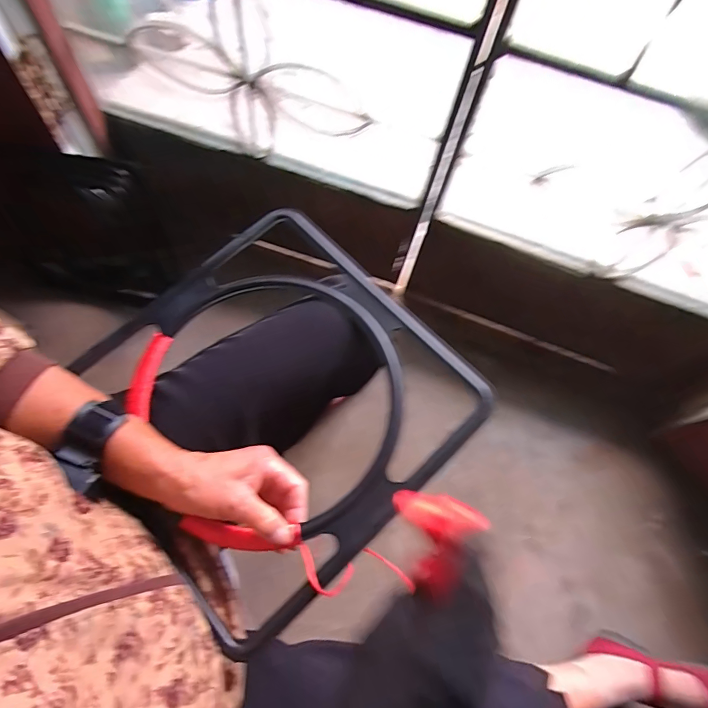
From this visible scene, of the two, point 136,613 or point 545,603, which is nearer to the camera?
point 136,613

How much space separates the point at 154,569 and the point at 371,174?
30.41 inches

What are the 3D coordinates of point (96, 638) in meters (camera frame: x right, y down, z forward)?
(-0.153, 0.169, 0.244)

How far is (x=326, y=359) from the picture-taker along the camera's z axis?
433mm

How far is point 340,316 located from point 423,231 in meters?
0.553

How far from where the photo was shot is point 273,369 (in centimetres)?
43.1

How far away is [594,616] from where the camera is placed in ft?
2.607

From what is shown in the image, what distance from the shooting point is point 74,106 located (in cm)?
79.7

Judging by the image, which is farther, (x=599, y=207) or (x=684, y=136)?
(x=599, y=207)

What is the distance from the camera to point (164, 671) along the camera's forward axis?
0.943ft

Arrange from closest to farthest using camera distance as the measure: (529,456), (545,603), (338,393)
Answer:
(338,393) < (545,603) < (529,456)

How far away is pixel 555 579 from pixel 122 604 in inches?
33.17

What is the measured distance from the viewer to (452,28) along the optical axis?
22.25 inches

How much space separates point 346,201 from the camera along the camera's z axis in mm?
904

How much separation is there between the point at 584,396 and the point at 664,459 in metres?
0.212

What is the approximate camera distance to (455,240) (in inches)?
36.99

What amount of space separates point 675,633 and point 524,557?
1.004 feet

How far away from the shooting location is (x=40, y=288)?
963 millimetres

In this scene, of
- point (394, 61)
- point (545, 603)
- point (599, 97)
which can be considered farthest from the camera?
point (545, 603)

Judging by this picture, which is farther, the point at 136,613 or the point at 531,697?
the point at 531,697

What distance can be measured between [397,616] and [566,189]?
2.304 ft

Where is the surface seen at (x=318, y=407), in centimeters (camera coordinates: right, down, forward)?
(-3.8, 5.8, 44.7)

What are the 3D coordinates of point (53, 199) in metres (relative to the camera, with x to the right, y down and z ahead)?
(-0.588, -0.301, 0.801)
